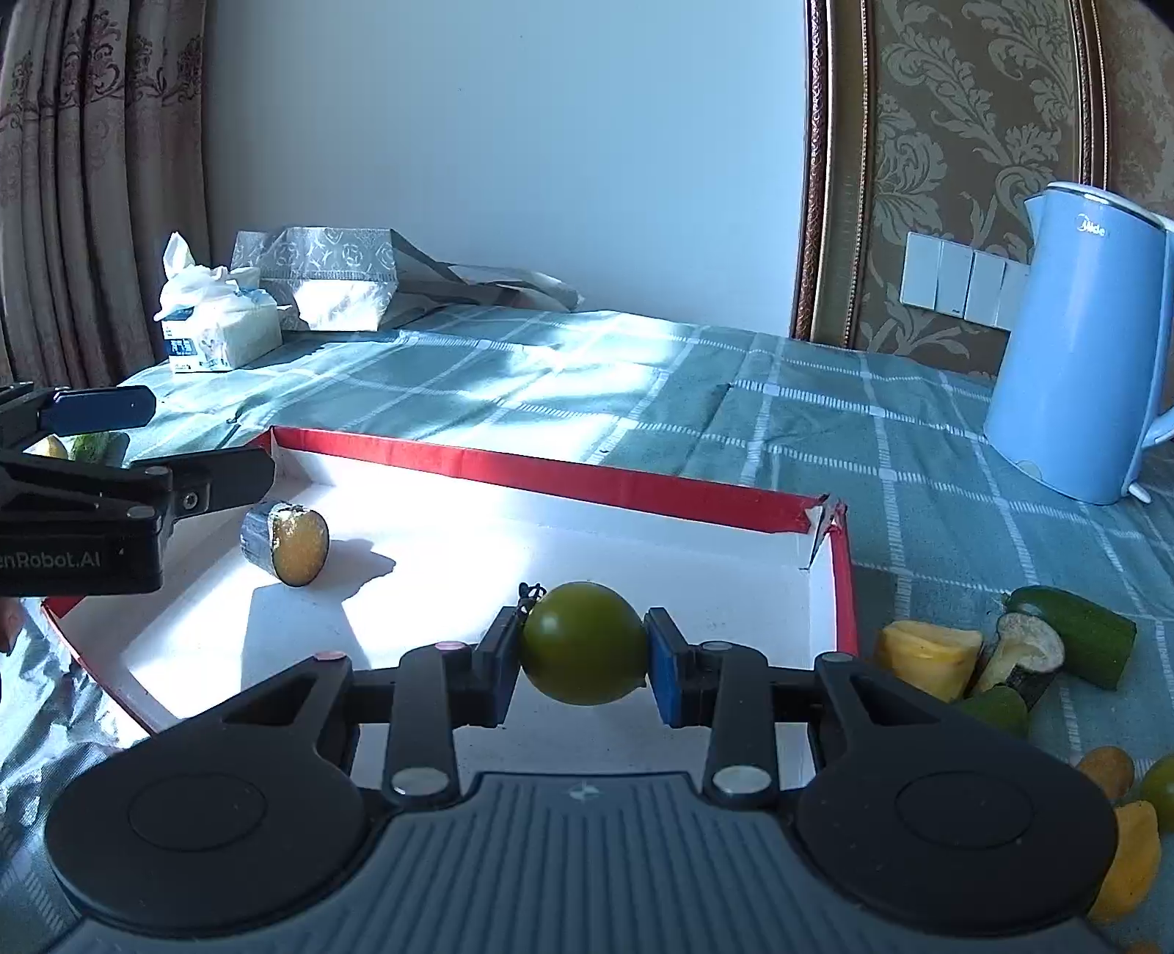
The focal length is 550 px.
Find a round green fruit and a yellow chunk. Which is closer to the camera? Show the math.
Round green fruit: pixel (584, 643), depth ≈ 11.8 cm
Yellow chunk: pixel (929, 657), depth ≈ 16.2 cm
Depths: 11.8 < 16.2
Answer: round green fruit
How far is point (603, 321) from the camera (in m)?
0.591
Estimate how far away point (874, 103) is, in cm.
44.6
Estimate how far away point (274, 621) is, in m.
0.207
